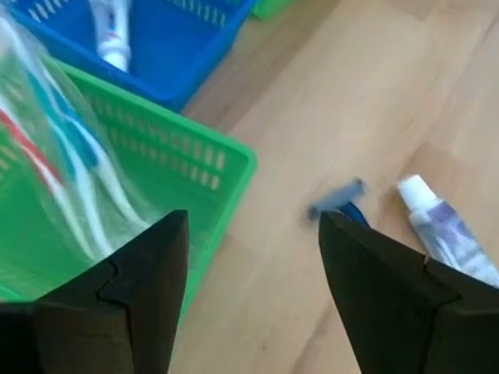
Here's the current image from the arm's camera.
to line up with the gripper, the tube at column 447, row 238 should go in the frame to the left.
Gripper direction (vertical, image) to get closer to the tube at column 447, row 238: down.
